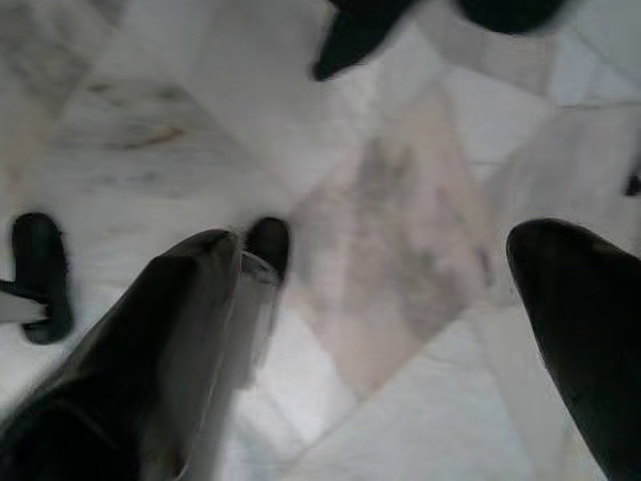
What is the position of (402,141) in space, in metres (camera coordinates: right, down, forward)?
(0.123, -0.146, 0.614)

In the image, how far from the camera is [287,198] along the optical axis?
612 millimetres

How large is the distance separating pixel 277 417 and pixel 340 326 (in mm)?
180

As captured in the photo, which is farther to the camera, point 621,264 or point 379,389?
point 379,389

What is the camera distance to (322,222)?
2.038 feet

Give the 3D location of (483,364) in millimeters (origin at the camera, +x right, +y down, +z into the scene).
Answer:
(270, 208, 674)

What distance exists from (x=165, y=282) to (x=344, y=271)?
1.870 ft

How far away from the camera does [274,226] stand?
0.601m

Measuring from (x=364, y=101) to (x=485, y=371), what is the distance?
1.568ft

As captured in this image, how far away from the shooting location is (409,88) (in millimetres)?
605

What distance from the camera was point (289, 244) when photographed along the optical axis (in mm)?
615

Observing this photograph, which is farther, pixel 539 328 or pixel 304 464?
pixel 304 464

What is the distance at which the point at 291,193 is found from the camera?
2.008 feet

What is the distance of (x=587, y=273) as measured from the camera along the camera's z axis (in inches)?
2.88

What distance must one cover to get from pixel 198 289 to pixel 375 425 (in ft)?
2.240

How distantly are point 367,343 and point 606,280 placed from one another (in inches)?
23.82

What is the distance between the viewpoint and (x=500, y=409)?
69.0 centimetres

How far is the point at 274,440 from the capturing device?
2.176 feet

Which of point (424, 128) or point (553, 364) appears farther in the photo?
point (424, 128)

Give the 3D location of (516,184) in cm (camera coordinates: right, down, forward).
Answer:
(30.8, -8.5, 63.8)

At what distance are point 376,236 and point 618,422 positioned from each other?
566 mm
